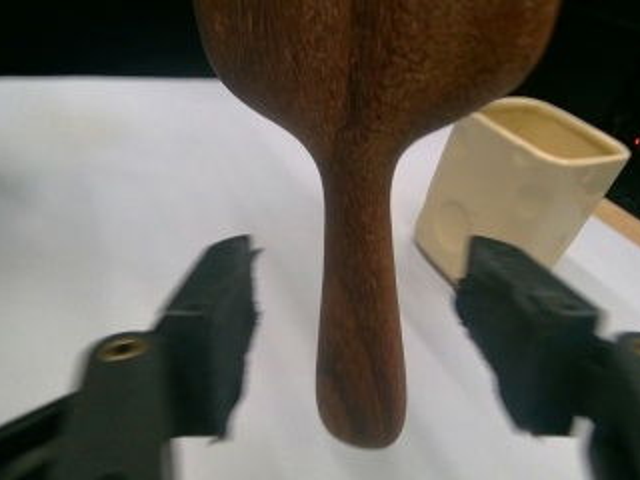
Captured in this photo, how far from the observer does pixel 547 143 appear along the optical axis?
297 mm

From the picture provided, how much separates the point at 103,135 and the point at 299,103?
33.0 cm

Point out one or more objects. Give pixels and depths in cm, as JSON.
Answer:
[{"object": "cream cup", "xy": [523, 185], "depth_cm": 23.5}]

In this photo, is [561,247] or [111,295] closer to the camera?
[111,295]

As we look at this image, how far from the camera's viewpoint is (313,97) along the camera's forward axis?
0.09m

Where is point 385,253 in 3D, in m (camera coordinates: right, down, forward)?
(0.019, 0.004, 0.128)

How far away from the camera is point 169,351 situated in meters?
0.07

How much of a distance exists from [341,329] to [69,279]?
0.19 metres

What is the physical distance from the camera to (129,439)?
1.98 inches

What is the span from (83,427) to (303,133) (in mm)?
90

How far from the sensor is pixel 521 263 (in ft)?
0.29

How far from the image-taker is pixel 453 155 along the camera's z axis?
0.27 m

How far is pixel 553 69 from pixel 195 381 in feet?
5.68

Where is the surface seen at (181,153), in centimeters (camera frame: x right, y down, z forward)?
(-11.7, -7.3, 36.6)

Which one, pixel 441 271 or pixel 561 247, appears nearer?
pixel 561 247

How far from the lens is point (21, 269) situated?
0.24 meters

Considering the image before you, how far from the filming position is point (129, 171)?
1.098ft
